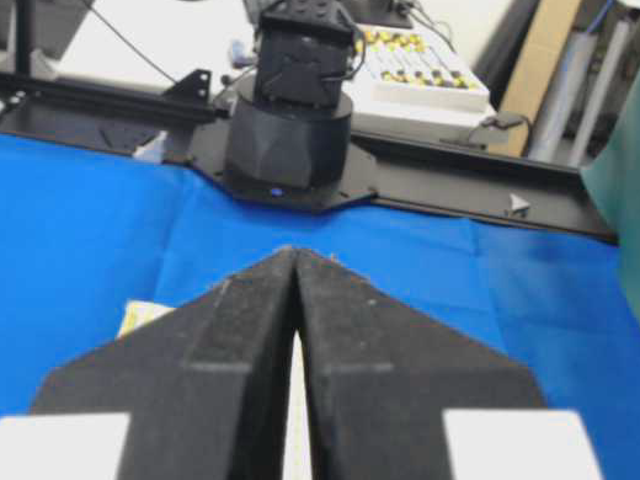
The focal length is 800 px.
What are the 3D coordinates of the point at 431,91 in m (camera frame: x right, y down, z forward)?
(0.152, -0.202, 1.094)

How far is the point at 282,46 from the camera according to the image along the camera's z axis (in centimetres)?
70.6

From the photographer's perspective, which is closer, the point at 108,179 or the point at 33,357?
the point at 33,357

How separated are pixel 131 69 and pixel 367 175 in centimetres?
39.8

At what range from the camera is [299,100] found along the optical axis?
737mm

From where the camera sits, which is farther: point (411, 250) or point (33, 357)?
point (411, 250)

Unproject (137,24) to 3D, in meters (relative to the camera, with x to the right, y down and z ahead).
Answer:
(-0.280, -0.331, 1.222)

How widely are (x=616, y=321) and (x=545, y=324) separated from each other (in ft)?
0.23

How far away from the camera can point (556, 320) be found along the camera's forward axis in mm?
697

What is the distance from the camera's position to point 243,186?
0.77 m

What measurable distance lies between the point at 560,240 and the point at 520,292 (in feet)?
0.41

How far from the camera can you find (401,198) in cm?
84.6

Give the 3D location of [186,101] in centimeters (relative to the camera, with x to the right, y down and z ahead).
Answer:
(-15.6, -16.2, 93.3)

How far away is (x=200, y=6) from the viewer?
4.438 feet

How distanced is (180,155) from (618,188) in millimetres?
450

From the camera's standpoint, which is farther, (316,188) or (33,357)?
(316,188)

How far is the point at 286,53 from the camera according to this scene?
70.9 centimetres

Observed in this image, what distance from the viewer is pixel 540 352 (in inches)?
25.74

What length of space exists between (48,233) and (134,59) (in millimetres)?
471

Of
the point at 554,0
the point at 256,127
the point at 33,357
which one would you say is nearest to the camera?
the point at 33,357

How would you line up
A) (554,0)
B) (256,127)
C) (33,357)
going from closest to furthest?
(33,357), (256,127), (554,0)

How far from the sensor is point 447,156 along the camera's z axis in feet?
3.08

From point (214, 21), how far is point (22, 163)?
598 millimetres
